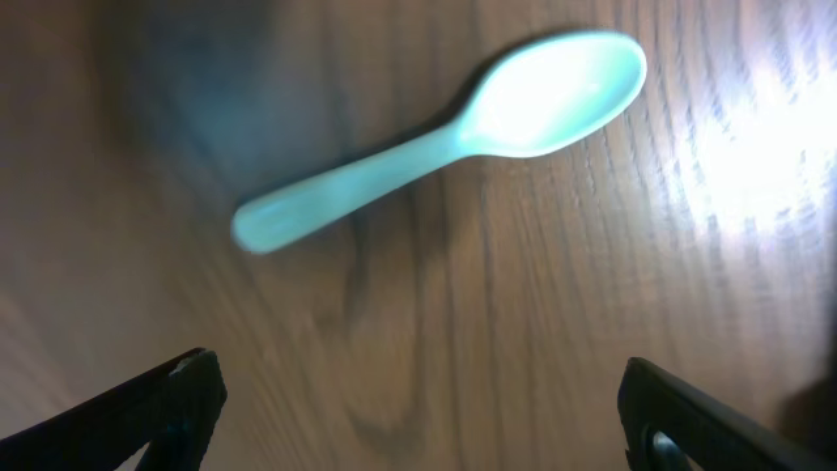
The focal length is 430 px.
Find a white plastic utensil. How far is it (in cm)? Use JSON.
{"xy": [565, 83], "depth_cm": 13.2}
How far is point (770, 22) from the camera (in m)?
0.121
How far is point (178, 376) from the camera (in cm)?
8.1
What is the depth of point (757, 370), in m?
0.165
